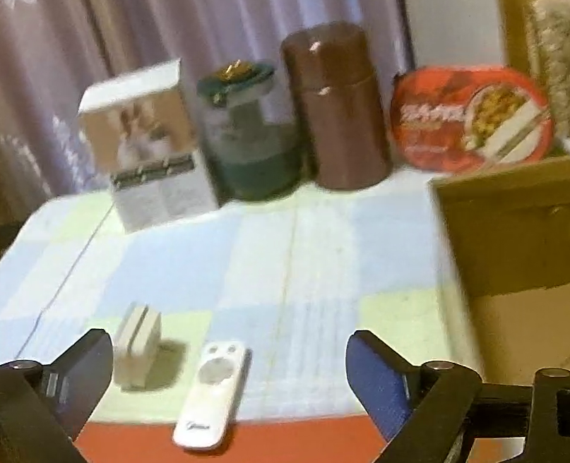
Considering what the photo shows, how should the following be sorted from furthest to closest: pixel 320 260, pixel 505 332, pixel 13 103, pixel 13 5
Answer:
pixel 13 103
pixel 13 5
pixel 320 260
pixel 505 332

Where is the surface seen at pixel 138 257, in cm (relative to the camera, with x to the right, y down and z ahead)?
(-18.1, 3.3, 64.3)

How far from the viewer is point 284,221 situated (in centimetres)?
64.2

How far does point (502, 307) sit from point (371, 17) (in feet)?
3.996

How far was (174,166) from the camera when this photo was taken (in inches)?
25.77

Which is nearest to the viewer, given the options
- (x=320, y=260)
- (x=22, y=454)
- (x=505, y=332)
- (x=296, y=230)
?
(x=22, y=454)

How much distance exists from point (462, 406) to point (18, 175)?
1.957m

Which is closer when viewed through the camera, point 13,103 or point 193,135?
point 193,135

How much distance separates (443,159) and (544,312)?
274 mm

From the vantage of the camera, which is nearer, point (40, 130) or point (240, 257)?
point (240, 257)

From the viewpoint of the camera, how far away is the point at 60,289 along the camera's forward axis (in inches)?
24.43

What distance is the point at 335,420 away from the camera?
39.3 centimetres

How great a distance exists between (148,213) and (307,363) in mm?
338

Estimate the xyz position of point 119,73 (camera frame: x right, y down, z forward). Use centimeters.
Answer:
(-48.6, -47.3, 147.3)

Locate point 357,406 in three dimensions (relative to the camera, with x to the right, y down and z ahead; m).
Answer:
(0.058, 0.137, 0.399)

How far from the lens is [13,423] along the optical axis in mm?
70

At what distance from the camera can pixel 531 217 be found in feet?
1.326

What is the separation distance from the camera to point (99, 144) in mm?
625

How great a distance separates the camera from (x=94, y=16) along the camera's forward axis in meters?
1.401

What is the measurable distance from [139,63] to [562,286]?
1.357m

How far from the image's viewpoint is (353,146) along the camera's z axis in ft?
2.105

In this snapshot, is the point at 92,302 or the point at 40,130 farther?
the point at 40,130

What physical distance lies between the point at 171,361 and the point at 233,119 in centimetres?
30.4
